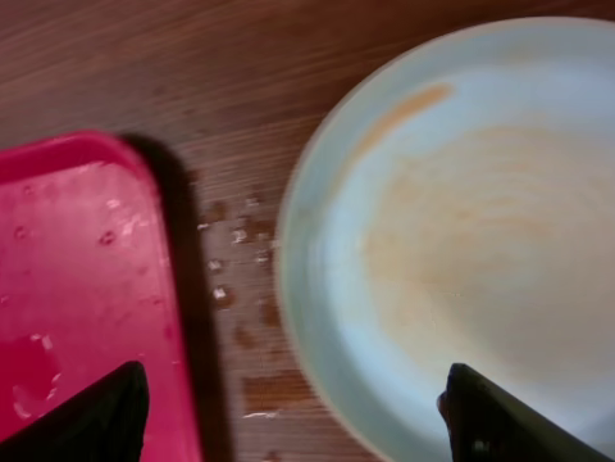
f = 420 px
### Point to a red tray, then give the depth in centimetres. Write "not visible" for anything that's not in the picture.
5,295, 26cm

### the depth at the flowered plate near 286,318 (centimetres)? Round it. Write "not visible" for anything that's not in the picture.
not visible

